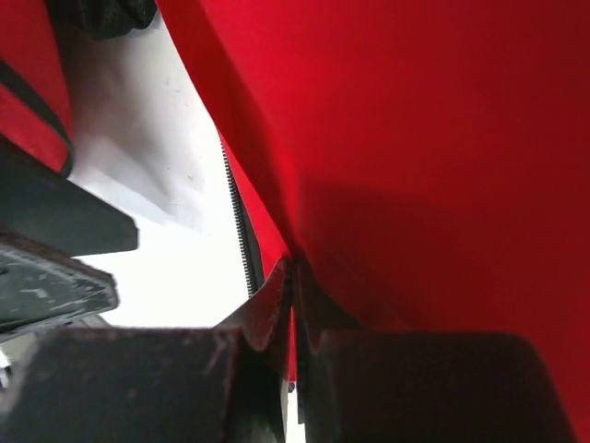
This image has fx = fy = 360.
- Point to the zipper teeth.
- <238, 217>
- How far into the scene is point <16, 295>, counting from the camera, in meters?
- 0.119 m.
